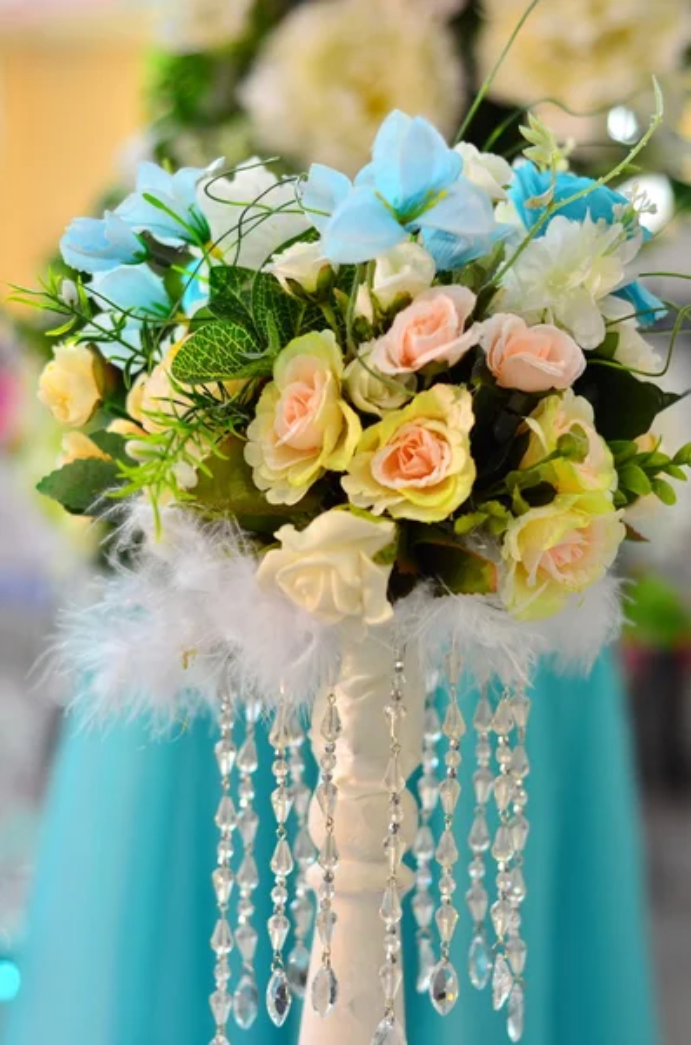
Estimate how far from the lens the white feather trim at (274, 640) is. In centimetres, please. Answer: Estimated at 75.5 centimetres.
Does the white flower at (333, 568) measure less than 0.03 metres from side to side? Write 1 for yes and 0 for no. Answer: 0
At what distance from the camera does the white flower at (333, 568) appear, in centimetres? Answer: I'd say 73.2 centimetres.
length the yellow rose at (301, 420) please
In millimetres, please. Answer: Roughly 74 millimetres at its longest.
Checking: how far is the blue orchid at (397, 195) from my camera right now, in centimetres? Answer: Maybe 71.2 centimetres.
